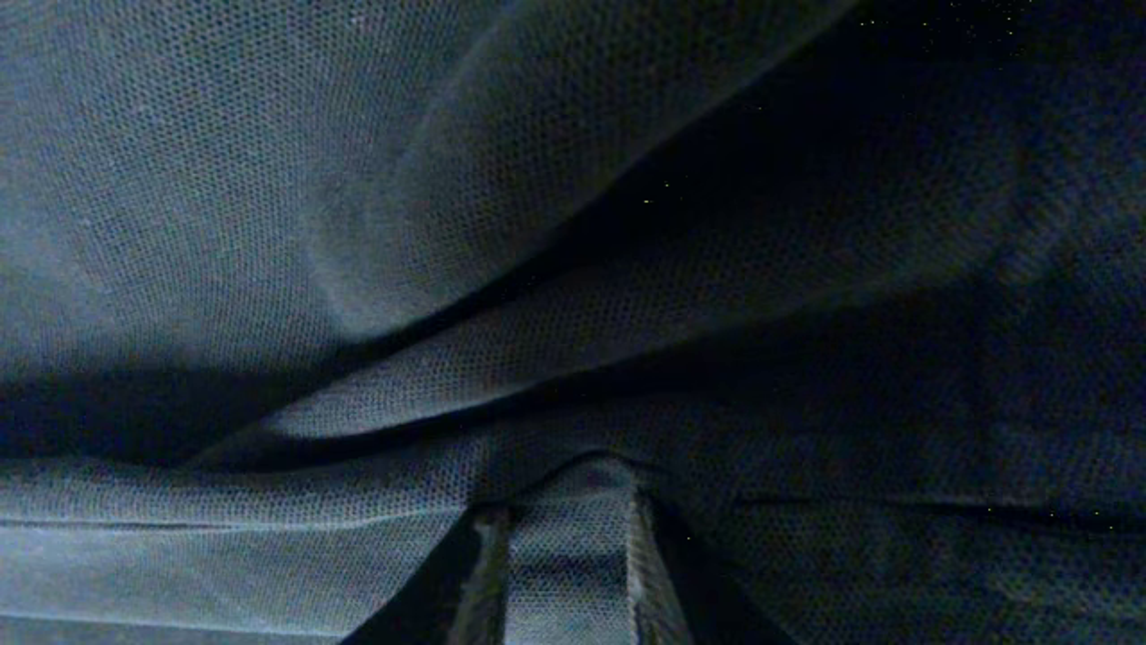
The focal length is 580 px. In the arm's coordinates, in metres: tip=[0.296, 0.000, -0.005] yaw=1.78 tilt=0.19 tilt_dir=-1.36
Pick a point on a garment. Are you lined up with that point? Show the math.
Garment: at (539, 257)
Going straight down, the gripper lands at: (566, 533)
Offset right in the picture: about -0.005 m
Offset up in the picture: about 0.045 m
Picture right, in the arm's axes = (cos(yaw), sin(yaw)) = (cos(1.78), sin(1.78)) = (-0.208, 0.978)
Picture up, in the arm's axes = (-sin(yaw), cos(yaw)) = (-0.978, -0.208)
Move = offset right * picture right + offset up * picture up = -0.005 * (-0.208, 0.978) + 0.045 * (-0.978, -0.208) = (-0.043, -0.014) m
New position = tip + move = (0.296, 0.000) + (-0.043, -0.014) = (0.253, -0.014) m
Length of the move = sqrt((-0.043)^2 + (-0.014)^2) = 0.045 m
Lined up (within 0.02 m)? 0.045 >= 0.02, so no
